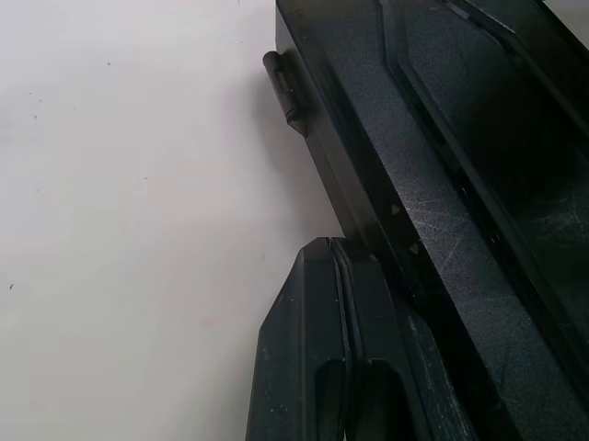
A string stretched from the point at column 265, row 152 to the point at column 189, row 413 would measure 0.08 m.
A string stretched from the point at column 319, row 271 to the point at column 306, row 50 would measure 0.06 m.
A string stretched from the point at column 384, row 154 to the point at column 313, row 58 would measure 0.03 m.
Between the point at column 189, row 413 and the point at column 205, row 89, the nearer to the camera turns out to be the point at column 189, row 413.
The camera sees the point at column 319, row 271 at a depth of 0.07 m.
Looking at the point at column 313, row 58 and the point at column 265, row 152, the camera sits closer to the point at column 313, row 58.
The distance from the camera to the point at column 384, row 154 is 0.08 m.
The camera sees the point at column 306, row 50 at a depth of 0.09 m.
